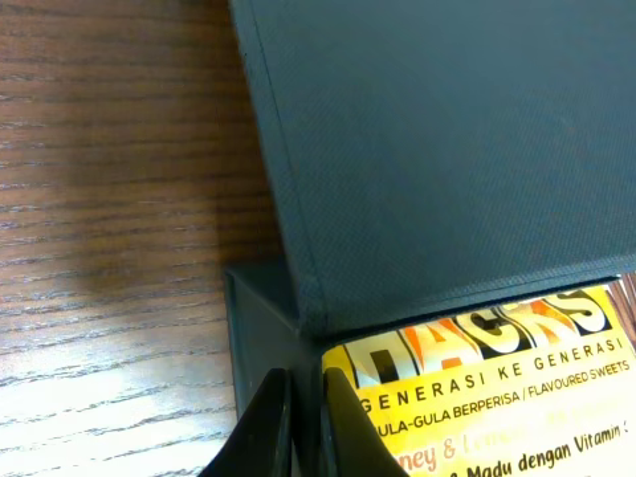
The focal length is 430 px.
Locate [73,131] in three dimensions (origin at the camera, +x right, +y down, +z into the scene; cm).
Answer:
(-7.3, -3.2, 12.6)

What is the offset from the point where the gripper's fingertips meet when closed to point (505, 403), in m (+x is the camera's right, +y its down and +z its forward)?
(0.053, 0.009, 0.018)

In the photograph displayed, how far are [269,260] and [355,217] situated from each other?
0.077 meters

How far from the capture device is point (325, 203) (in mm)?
77

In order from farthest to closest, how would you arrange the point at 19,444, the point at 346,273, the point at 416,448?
the point at 19,444 → the point at 416,448 → the point at 346,273

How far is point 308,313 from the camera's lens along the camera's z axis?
7.1 cm

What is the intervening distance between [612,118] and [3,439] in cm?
19.5

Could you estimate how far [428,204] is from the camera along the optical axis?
8.3cm

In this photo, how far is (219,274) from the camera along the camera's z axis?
0.147 m

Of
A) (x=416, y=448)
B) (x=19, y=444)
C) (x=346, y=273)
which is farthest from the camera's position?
(x=19, y=444)

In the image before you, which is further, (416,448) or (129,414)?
(129,414)

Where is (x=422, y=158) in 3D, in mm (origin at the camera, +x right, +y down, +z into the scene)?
(21, -16, 87)

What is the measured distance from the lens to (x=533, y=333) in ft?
0.404

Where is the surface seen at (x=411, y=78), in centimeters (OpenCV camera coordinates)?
(2.0, -3.5, 9.5)

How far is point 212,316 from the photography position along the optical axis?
0.147 meters

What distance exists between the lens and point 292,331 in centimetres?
7.8

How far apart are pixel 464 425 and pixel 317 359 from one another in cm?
5.6

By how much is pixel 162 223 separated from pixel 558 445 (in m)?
0.132

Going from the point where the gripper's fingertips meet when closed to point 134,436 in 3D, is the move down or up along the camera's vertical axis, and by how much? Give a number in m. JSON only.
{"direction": "down", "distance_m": 0.032}

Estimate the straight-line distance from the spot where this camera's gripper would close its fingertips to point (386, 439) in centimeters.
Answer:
2.5

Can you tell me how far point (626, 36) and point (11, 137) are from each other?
183 mm

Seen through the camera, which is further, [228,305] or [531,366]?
[228,305]

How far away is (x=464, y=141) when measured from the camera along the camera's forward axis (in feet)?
0.305

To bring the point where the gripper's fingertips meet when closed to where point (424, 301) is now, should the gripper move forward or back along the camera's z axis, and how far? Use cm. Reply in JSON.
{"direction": "back", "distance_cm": 1.9}

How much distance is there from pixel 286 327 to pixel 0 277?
97mm

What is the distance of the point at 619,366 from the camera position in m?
0.133
